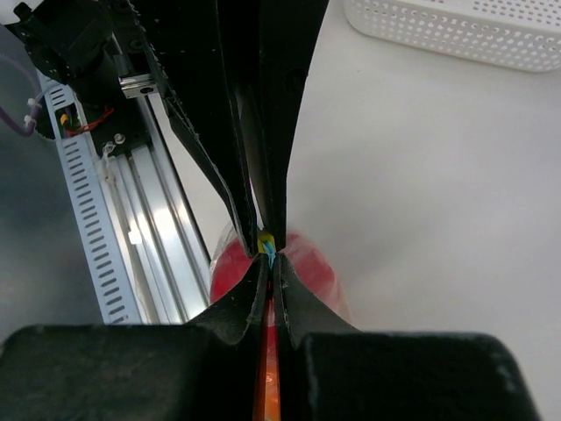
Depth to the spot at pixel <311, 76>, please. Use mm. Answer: approx. 460 mm
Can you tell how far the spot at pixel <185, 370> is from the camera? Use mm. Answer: approx. 31 mm
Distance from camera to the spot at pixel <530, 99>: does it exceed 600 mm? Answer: nope
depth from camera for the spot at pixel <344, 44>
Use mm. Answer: approx. 474 mm
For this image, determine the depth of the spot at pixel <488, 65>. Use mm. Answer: approx. 449 mm
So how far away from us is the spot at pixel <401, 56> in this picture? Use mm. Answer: approx. 462 mm
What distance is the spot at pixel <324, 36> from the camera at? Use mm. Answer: approx. 480 mm
